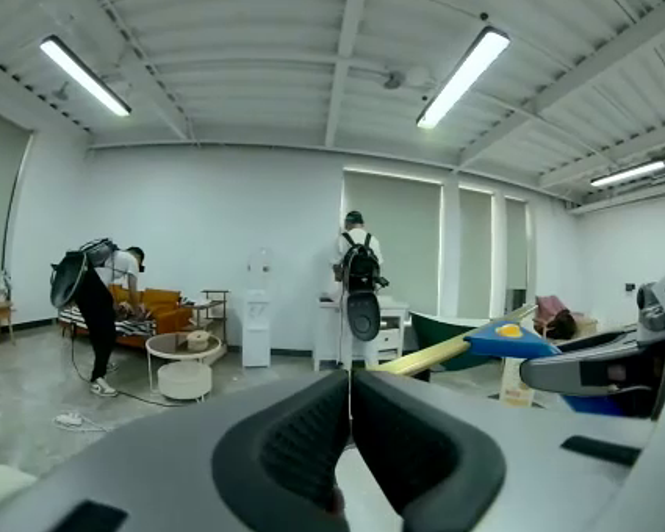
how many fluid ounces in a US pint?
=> 16 fluid ounces
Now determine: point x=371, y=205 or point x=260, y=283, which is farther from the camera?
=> Point x=371, y=205
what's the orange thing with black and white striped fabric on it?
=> It's a sofa.
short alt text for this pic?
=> Gripper's view of two people working in a furnished room
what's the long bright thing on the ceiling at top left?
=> a light fixture
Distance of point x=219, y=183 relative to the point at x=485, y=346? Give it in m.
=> 3.54 m
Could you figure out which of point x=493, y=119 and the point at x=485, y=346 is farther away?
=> Point x=493, y=119
